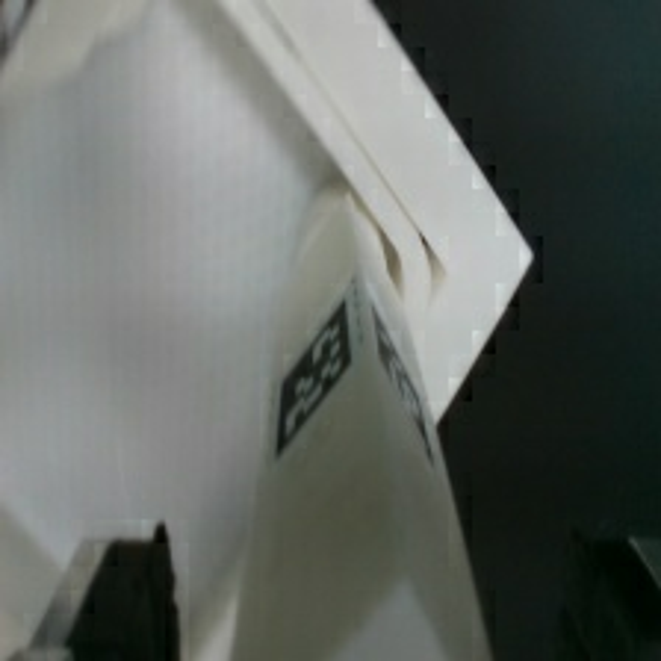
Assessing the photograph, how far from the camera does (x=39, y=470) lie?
0.684 ft

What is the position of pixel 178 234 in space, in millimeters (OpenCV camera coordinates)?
(-62, -20, 184)

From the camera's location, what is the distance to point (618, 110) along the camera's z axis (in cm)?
17.3

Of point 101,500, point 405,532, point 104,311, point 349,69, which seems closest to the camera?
point 405,532

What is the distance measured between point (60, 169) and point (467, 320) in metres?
0.155

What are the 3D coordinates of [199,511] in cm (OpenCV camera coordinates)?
(-6.2, 4.8, 21.2)

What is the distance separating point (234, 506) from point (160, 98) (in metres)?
0.102

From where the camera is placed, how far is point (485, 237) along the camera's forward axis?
0.156 m

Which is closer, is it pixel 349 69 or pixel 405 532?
pixel 405 532

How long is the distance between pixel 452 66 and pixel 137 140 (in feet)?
0.387

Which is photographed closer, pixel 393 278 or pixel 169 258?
pixel 393 278

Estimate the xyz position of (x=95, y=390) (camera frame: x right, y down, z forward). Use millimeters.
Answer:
(-102, 16, 199)

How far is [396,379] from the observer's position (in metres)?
0.086

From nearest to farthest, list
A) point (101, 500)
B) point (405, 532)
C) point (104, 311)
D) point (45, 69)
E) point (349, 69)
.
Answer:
point (405, 532) < point (349, 69) < point (45, 69) < point (104, 311) < point (101, 500)

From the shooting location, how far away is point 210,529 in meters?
0.214

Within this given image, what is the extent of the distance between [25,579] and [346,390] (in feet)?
0.690

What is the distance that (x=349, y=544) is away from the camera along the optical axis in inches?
2.55

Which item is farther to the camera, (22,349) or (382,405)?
(22,349)

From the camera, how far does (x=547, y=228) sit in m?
0.183

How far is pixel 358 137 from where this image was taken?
14.9 centimetres

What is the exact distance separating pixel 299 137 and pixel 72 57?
0.273ft

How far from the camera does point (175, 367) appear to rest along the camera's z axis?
7.74 inches

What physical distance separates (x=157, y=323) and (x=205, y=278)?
0.076ft
